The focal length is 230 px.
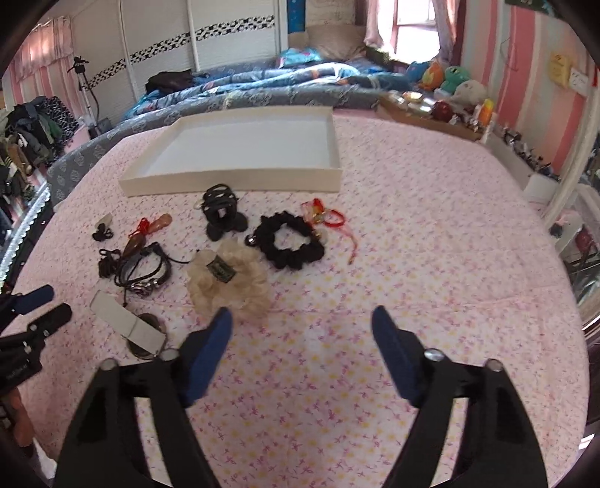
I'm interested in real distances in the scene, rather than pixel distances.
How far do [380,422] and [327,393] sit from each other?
1.81 inches

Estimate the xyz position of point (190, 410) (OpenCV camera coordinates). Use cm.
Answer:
(-8.3, 12.3, 12.7)

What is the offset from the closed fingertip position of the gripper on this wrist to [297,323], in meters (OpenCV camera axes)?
(-0.004, 0.024, 0.047)

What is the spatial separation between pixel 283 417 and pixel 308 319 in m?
0.08

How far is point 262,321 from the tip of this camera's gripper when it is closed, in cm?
6.2

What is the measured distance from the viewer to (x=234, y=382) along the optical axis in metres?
0.14

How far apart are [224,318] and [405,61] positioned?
2083 millimetres

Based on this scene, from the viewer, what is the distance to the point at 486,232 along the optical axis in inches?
9.22

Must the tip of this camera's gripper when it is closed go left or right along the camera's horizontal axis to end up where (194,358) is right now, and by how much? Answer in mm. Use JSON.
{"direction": "left", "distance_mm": 39}

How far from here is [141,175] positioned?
12.59 inches

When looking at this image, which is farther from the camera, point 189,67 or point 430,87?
point 189,67

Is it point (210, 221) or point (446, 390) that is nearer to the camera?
point (446, 390)

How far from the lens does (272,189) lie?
275 mm

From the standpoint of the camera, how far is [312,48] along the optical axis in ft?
5.62

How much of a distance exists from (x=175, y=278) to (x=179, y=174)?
0.461 ft

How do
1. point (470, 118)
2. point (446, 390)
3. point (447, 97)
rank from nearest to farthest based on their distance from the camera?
point (446, 390), point (470, 118), point (447, 97)

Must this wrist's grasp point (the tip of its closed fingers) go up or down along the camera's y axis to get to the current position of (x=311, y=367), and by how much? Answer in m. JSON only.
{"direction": "down", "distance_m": 0.052}

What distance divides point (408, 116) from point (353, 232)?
50.3 centimetres

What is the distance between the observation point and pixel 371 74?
0.83 m

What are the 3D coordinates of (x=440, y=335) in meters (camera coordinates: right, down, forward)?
(0.120, 0.075, 0.161)

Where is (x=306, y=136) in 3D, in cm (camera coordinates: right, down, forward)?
(1.0, -19.2, 37.1)

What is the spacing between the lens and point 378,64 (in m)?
1.53

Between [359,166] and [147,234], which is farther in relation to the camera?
[359,166]

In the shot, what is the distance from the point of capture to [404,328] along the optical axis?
169mm

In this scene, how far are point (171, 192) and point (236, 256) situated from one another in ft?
0.58

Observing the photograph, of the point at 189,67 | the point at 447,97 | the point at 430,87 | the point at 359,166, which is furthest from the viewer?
the point at 189,67

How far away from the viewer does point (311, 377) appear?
0.15 meters
